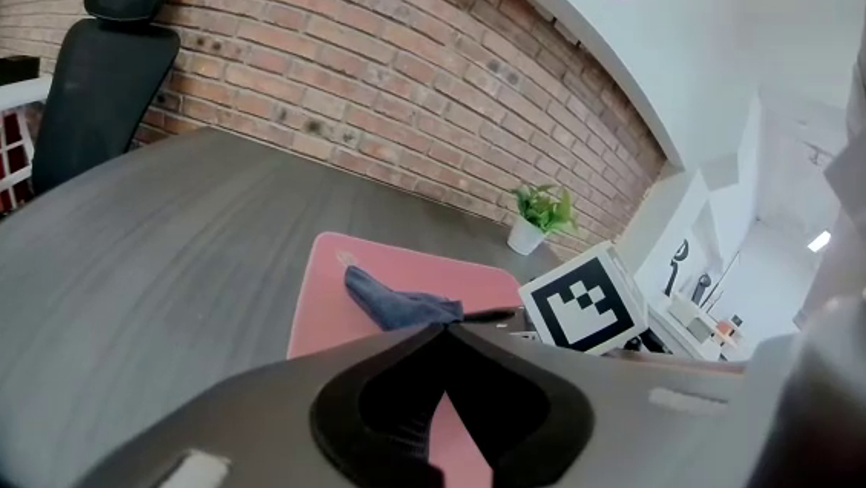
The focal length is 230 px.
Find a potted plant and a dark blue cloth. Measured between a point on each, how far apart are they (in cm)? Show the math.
Potted plant: at (543, 206), depth ≈ 63.9 cm
Dark blue cloth: at (394, 309), depth ≈ 23.7 cm
Gap in the image plane ≈ 36.7 cm
Depth gap = 63.9 - 23.7 = 40.2 cm
Distance = √(gap in the image plane² + depth gap²) = √(36.7² + 40.2²) = 54.4 cm
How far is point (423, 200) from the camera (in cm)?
69.7
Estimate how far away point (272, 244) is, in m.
0.265
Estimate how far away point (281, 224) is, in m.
0.307
